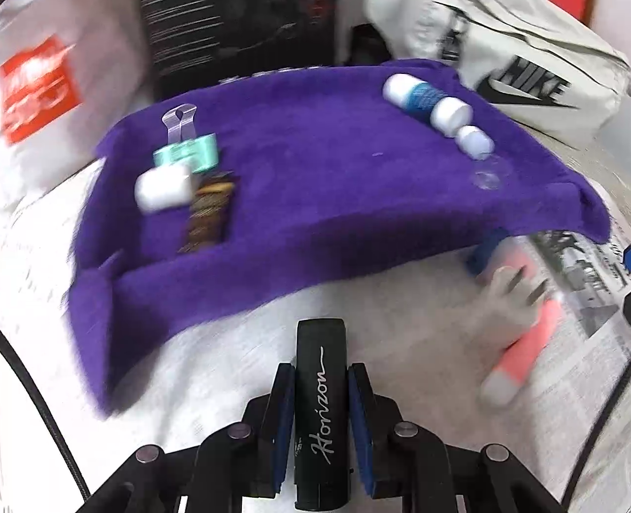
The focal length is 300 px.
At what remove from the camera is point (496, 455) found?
56mm

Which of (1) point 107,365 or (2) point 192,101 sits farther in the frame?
(2) point 192,101

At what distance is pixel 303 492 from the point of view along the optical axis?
0.272 ft

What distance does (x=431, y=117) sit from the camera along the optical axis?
22.9cm

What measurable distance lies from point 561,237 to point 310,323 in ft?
0.65

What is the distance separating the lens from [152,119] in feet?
0.74

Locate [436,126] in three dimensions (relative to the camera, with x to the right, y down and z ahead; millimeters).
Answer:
(102, -115, 230)

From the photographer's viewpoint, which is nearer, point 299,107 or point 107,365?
point 107,365

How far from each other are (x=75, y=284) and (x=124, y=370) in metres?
0.05

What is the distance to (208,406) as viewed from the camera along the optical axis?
0.11m

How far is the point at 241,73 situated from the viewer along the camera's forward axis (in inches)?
11.31

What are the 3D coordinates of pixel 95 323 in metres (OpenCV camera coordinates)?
(-0.092, 0.024, 0.099)

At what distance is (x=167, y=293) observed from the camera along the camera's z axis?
0.12 m

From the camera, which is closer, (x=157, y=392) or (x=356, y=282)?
(x=157, y=392)

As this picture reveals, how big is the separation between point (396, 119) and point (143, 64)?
0.878 feet

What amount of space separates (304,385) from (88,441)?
0.12 meters

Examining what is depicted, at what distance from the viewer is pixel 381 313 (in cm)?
14.0

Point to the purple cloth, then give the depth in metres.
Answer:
[315, 190], 0.186 metres

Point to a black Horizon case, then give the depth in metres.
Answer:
(320,411), 0.101 metres
